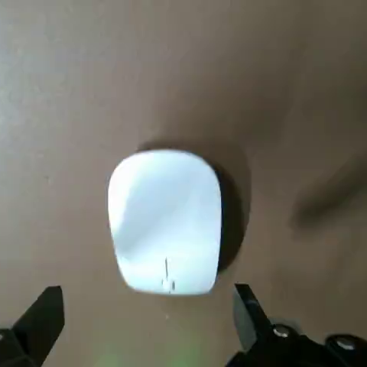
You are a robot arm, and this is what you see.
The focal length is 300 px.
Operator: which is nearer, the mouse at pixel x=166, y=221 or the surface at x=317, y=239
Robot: The mouse at pixel x=166, y=221.
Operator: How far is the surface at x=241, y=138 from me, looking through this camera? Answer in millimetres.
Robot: Around 142mm.
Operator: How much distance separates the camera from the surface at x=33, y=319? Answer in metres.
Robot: Around 0.106m.
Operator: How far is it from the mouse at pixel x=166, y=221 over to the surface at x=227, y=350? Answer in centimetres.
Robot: Around 18.0cm.
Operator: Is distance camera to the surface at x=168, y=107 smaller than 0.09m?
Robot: No.
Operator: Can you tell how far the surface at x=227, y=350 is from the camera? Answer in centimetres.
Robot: Around 26.7cm.
